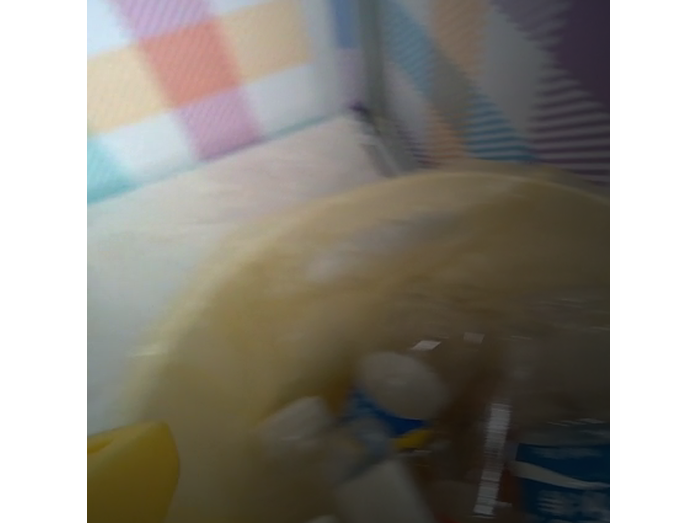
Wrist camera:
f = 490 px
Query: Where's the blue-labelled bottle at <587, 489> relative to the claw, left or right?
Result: right
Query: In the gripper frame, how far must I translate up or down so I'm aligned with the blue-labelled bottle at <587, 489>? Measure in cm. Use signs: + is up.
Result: -10.1
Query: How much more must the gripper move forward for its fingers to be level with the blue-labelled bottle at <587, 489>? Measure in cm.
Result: 7.1
